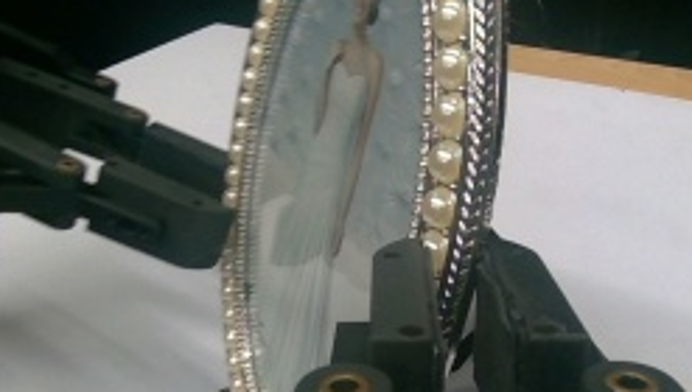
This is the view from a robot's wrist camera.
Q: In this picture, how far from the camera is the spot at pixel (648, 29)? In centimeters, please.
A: 158 cm
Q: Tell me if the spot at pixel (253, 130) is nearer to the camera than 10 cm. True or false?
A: False
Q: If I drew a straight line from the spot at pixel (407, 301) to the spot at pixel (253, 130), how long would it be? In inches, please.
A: 5 in
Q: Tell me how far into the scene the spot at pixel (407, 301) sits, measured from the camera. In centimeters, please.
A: 8 cm
